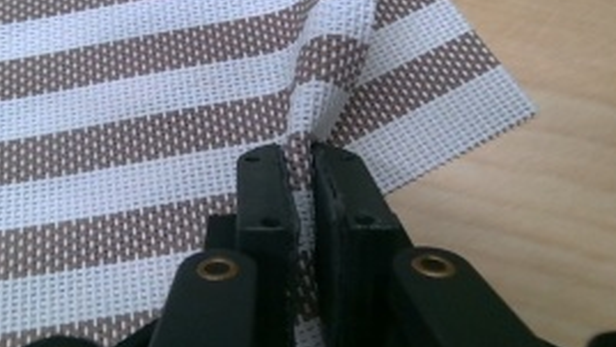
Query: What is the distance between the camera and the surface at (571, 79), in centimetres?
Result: 13.7 centimetres.
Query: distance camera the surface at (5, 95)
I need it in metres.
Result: 0.131 metres.
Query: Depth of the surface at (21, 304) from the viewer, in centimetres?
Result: 9.9 centimetres.
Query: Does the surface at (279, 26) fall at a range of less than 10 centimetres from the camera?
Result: No.
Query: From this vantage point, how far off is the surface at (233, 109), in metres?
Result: 0.116 metres.
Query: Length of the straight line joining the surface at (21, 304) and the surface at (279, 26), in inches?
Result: 3.7 inches.
